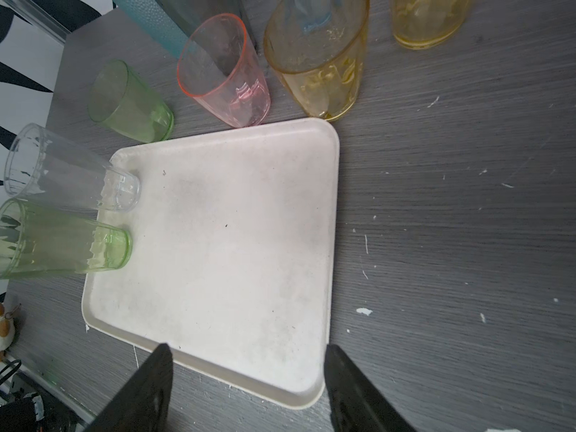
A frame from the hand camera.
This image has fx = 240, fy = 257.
1. If you pull the tall green tumbler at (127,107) toward the centre of the photo, on which side of it are you, left or right?
Right.
2. Pushed sideways the short way to the frame's border, which border does the tall green tumbler hit, right or left?
Left.
